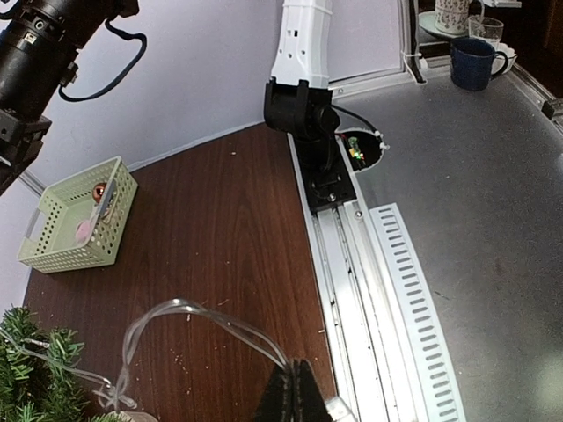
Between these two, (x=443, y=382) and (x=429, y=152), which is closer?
(x=443, y=382)

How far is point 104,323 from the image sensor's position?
16.07 inches

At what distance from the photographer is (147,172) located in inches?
23.33

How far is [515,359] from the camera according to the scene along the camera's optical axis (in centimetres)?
23.7

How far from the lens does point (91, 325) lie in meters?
0.412

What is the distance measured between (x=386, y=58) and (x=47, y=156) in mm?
866

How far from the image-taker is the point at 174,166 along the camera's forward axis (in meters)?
0.572

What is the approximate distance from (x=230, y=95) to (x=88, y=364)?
577 mm

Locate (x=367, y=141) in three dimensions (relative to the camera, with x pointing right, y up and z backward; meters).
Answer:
(0.129, 0.129, -0.465)

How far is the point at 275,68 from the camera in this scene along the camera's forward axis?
1.124ft

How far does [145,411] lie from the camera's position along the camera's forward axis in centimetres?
31.4

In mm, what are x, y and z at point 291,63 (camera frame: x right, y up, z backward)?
(3, 191, -327)

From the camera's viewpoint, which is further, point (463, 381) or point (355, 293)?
point (355, 293)

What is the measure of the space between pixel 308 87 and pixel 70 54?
259mm

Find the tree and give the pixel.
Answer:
(25, 369)

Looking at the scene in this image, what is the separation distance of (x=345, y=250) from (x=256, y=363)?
18.0cm

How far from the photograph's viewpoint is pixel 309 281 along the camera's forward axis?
1.193 feet

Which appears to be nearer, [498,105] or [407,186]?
[407,186]
